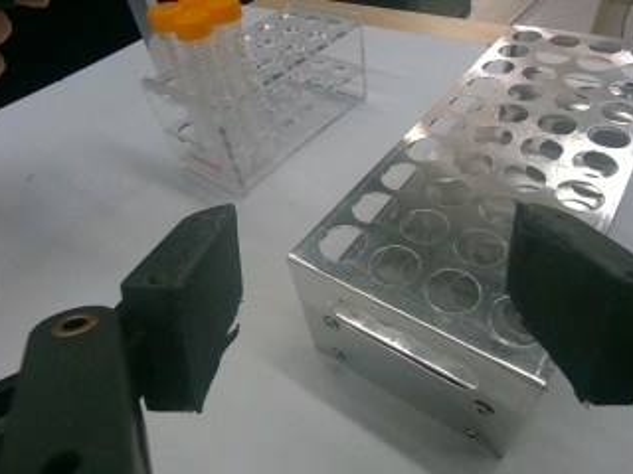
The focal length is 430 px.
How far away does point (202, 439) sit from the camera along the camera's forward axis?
20.1 cm

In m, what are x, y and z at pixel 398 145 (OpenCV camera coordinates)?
(0.041, -0.046, 0.211)

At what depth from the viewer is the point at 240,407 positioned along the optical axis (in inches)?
8.23

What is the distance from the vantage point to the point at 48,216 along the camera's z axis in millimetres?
334

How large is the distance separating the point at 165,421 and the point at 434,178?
0.564 feet

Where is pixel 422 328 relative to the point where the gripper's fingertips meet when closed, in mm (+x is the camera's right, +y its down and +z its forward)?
(21, 23, 34)

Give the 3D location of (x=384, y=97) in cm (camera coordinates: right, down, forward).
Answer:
(6.2, -12.5, 38.2)

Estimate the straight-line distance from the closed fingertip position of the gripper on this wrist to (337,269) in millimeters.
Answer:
54

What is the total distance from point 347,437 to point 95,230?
231mm

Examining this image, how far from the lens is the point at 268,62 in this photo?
309 millimetres

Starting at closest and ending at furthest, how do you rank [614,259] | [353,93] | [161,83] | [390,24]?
[614,259] < [161,83] < [353,93] < [390,24]

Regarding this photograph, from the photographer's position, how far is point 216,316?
8.7cm

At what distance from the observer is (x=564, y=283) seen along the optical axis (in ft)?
0.27

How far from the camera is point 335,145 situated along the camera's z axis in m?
0.34

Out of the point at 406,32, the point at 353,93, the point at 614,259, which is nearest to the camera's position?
the point at 614,259

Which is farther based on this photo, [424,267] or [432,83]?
[432,83]

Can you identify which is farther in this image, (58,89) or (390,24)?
(390,24)

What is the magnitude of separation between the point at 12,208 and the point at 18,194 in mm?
17

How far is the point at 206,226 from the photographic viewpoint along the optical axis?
0.303 ft

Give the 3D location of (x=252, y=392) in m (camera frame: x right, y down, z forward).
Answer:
(-0.031, 0.077, 0.213)

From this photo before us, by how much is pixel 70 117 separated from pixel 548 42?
42.6cm

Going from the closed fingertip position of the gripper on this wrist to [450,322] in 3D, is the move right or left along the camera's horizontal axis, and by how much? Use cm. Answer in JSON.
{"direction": "right", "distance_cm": 2.9}

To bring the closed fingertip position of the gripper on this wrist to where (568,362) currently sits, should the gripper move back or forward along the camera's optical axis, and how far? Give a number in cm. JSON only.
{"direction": "back", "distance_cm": 3.1}

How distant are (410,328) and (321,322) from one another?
0.06 m

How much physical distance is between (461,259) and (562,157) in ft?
0.26

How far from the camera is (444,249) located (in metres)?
0.16
